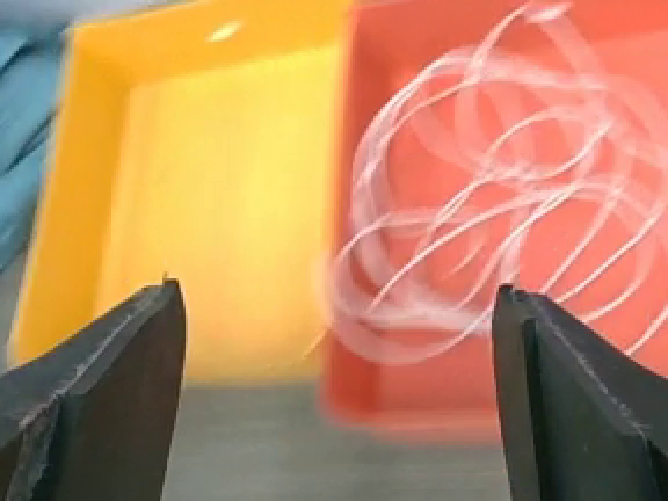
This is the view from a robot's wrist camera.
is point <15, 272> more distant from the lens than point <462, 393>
Yep.
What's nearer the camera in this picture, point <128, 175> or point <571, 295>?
Point <571, 295>.
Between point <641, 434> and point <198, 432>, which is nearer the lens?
Point <641, 434>.
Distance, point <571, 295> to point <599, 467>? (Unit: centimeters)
31.4 centimetres.
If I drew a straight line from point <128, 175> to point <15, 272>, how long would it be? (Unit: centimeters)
9.7 centimetres.
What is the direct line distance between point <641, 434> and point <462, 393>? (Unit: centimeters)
32.9 centimetres.
